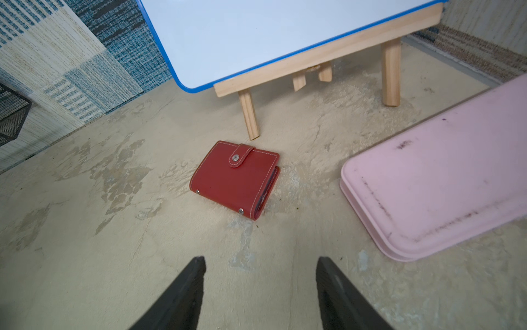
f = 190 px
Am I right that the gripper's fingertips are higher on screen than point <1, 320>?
yes
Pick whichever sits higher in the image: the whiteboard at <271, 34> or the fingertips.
the whiteboard at <271, 34>
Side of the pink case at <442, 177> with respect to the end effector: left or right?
right
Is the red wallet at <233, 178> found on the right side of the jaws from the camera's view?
no
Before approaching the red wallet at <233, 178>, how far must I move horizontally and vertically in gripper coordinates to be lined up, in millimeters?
left by 35 millimeters / down by 31 millimeters
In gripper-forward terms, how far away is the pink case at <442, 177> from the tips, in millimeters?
67 millimeters
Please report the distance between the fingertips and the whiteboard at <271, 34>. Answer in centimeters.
20.7 centimeters
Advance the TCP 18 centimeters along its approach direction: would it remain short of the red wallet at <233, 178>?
no
